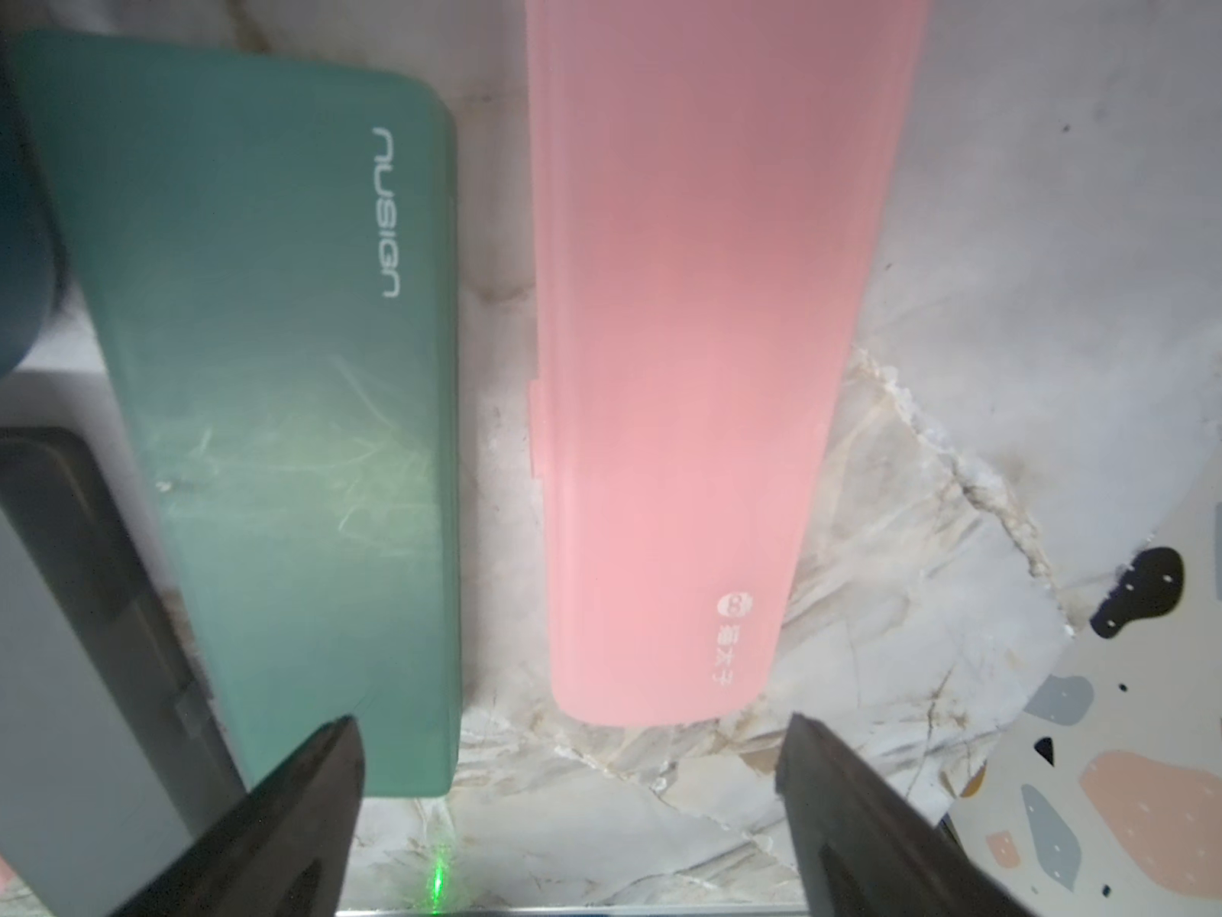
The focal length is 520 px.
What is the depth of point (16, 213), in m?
0.10
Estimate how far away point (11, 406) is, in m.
0.14
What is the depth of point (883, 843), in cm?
6.8
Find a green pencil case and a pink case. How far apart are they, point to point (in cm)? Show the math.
Green pencil case: at (251, 186), depth ≈ 9.3 cm
Pink case: at (715, 116), depth ≈ 9.9 cm
Offset in the image plane ≈ 8.7 cm
Depth offset = 9.9 − 9.3 = 0.6 cm
Total distance = √(offset in the image plane² + depth offset²) = √(8.7² + 0.6²) = 8.7 cm
